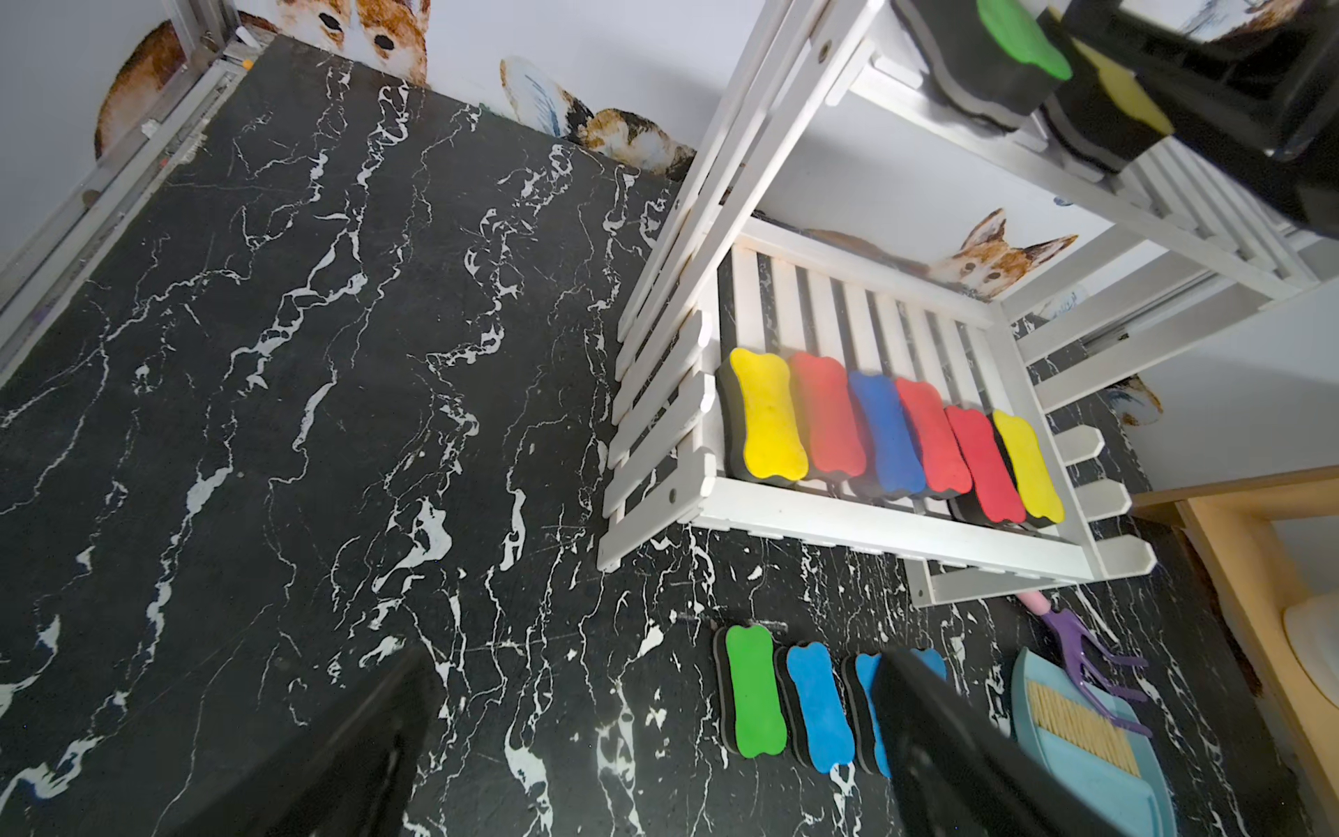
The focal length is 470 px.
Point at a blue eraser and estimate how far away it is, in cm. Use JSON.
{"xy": [899, 475], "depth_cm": 25.6}
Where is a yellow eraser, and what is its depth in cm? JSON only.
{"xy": [1034, 483], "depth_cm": 29.7}
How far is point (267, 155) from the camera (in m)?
0.381
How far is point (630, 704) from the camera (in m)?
0.301
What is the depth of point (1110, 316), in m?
0.316
